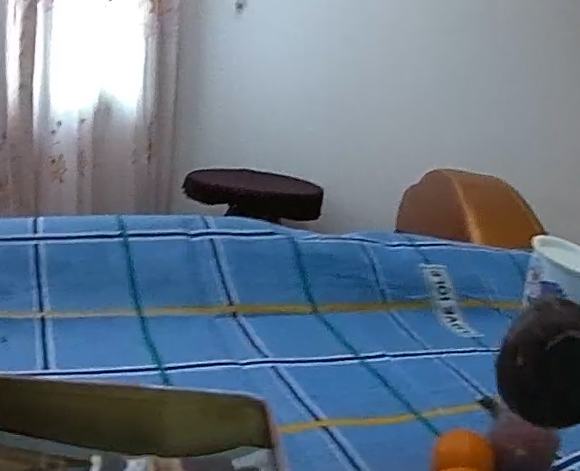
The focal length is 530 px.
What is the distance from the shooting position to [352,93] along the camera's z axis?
256.3 cm

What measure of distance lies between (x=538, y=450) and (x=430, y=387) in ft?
0.409

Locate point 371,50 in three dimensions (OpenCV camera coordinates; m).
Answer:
(0.437, -0.928, 2.506)

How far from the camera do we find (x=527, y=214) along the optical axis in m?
1.506

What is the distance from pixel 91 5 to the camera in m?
1.742

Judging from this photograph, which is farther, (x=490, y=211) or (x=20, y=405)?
(x=490, y=211)

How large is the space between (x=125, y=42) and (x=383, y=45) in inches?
48.12

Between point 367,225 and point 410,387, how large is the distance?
7.683 ft

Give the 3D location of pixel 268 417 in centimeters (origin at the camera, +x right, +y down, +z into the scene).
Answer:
(-0.9, 8.2, 22.8)

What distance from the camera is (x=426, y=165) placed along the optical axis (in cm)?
259.6

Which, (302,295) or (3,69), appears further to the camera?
(3,69)

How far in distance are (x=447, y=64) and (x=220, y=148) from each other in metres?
1.241

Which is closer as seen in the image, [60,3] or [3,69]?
[3,69]

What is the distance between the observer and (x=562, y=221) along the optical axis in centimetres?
255.7

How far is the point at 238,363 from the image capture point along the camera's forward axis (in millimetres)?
360

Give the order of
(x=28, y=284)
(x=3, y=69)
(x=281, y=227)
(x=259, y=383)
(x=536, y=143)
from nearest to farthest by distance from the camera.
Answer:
(x=259, y=383)
(x=28, y=284)
(x=281, y=227)
(x=3, y=69)
(x=536, y=143)

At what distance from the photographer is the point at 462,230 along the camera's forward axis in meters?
1.484

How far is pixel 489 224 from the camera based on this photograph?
1.450 meters

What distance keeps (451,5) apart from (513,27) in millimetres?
330

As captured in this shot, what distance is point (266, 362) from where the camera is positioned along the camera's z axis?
1.212 feet

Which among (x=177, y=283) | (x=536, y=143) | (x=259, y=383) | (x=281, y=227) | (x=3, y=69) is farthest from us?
(x=536, y=143)

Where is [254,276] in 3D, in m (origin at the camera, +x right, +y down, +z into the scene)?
(-0.032, 0.036, 0.464)

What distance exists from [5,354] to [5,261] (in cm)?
10.1
